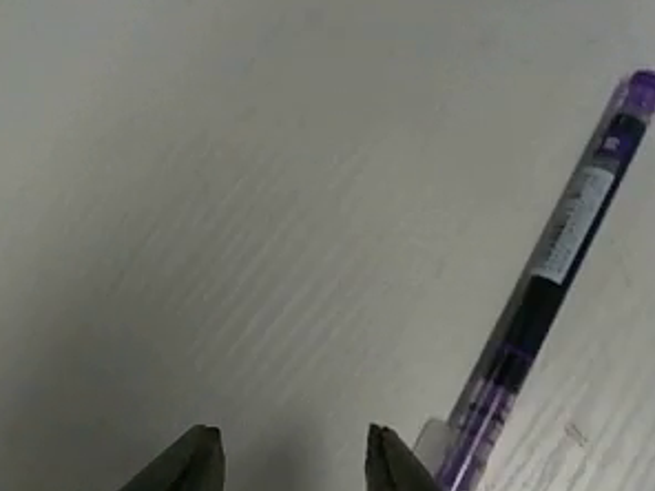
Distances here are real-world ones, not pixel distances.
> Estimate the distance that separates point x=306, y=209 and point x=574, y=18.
Around 84 millimeters.
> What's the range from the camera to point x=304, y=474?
Around 194 millimeters.
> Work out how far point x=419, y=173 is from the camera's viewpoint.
Around 214 millimeters.
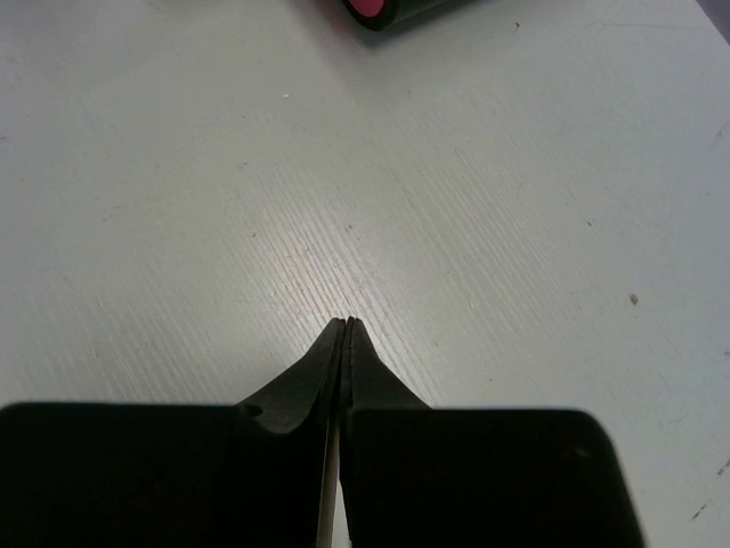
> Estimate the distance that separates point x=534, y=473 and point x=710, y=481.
Around 321 millimeters.
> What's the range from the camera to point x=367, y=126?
Around 274 millimeters.
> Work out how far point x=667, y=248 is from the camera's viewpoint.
Around 298 millimeters.
